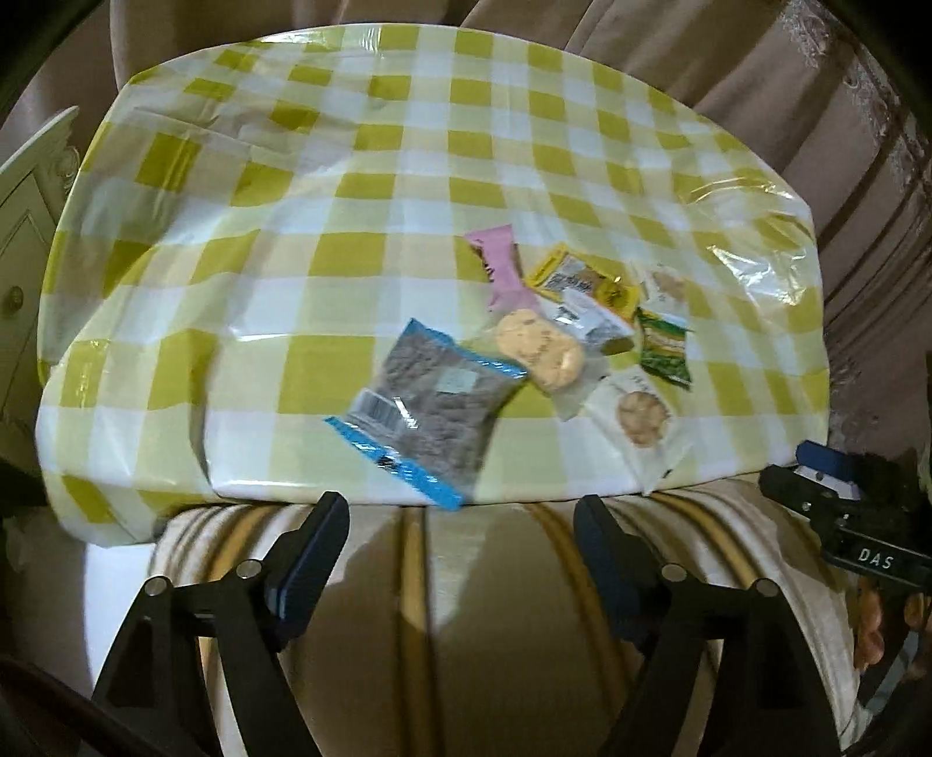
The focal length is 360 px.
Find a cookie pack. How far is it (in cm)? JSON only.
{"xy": [538, 349], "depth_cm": 21.6}
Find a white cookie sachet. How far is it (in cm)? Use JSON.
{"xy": [641, 417], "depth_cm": 21.3}
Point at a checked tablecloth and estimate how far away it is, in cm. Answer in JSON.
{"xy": [349, 193], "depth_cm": 29.4}
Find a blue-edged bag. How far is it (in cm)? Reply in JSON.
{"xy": [428, 401], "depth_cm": 18.3}
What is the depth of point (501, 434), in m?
0.208
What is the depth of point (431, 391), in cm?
18.9
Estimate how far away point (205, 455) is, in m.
0.169
